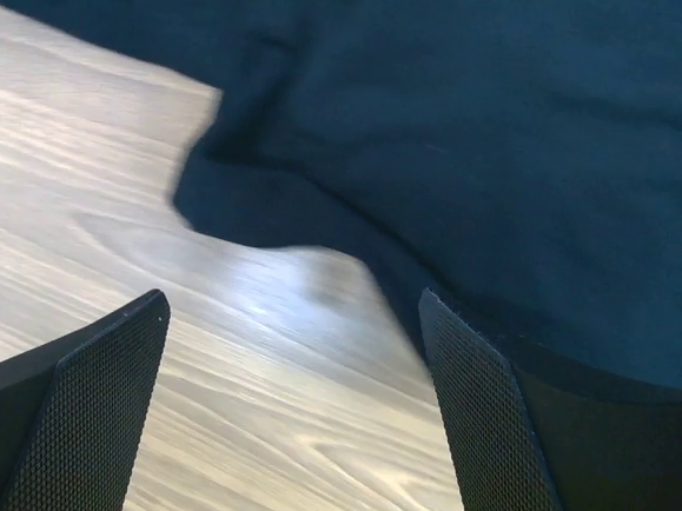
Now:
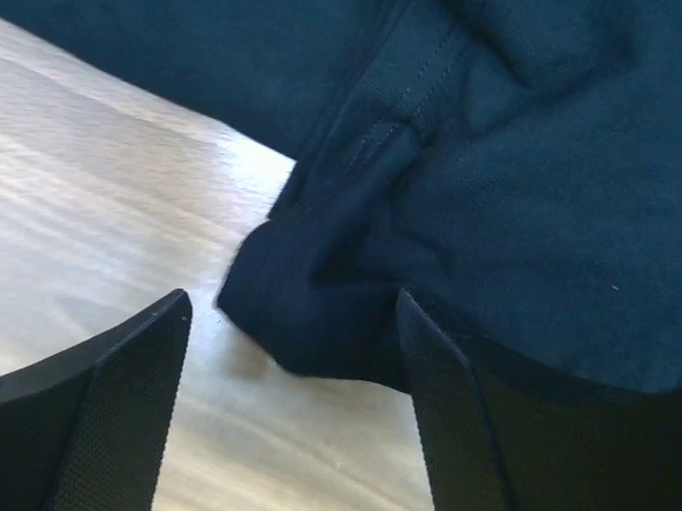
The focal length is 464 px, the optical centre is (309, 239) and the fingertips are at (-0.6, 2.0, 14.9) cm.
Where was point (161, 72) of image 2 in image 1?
[127, 38]
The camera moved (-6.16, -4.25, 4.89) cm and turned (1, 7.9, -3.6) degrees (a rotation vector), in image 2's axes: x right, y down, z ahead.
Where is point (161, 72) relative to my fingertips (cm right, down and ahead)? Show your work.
In image 1: (127, 38)
Lens distortion: small
Without the rotation = (127, 38) rotated by (-1, -7.9, 3.6) degrees = (64, 21)
Parallax in x = 64 − 161 = -97 px
Pixels from centre = 64 − 309 = -245 px
Depth = (focal length × move right − pixels from centre × move ahead) / parallax = (464 × (-6.16) − (-245) × 4.89) / (-97) = (-2858.24 − (-1198.05)) / (-97) = -1660.19 / (-97) = 17.1 cm
Right of the camera = (x − centre x) × depth / focal length = (161 − 309) × 17.1 / 464 = -5.5 cm
Down from the camera = (y − centre y) × depth / focal length = (72 − 239) × 17.1 / 464 = -6.2 cm
From the fingertips = (right, down, depth) − fingertips = (-5.5, -6.2, 17.1) − (-0.6, 2.0, 14.9) = (-4.9, -8.2, 2.2) cm
Between the fingers? no
